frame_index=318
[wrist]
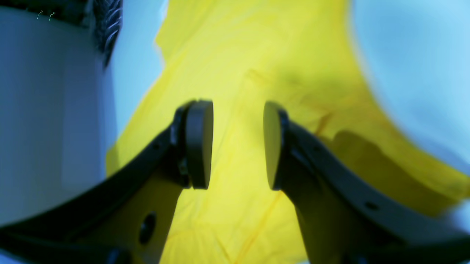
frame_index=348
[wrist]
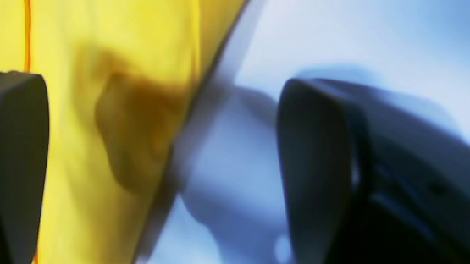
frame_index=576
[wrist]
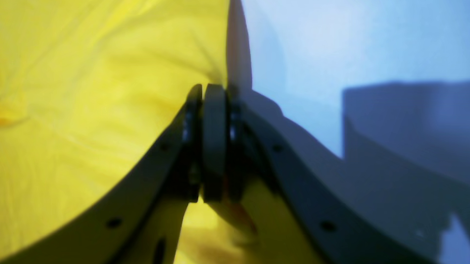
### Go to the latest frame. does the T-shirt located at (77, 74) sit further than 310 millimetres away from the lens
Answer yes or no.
no

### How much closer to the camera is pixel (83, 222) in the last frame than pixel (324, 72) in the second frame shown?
65 millimetres

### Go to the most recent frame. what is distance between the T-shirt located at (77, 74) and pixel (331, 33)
147 millimetres

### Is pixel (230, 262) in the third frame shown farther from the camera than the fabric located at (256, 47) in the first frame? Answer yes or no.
no

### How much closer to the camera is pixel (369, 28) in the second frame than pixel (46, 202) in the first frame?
408 millimetres

